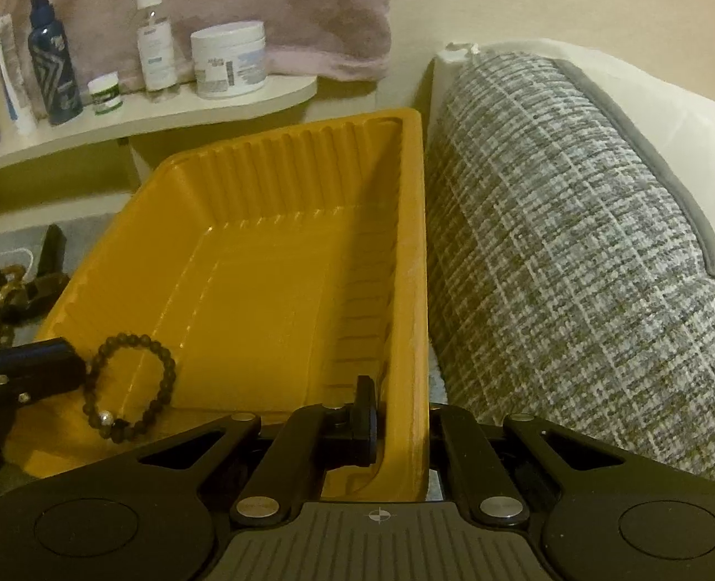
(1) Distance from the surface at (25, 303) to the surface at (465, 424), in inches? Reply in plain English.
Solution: A straight line from the surface at (465, 424) to the surface at (25, 303) would be 12.8 inches long.
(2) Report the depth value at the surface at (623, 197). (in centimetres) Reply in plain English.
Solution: From the lens, the surface at (623, 197) is about 15.4 centimetres away.
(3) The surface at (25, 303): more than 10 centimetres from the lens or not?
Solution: yes
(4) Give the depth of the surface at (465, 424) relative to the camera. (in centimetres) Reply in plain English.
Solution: Along the camera's viewing axis, the surface at (465, 424) is 8.7 centimetres out.
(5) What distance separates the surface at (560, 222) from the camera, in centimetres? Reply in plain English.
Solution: Measured from the camera, the surface at (560, 222) is 16.7 centimetres away.
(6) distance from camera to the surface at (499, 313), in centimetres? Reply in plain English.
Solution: Relative to the camera, the surface at (499, 313) sits at a depth of 18.5 centimetres.
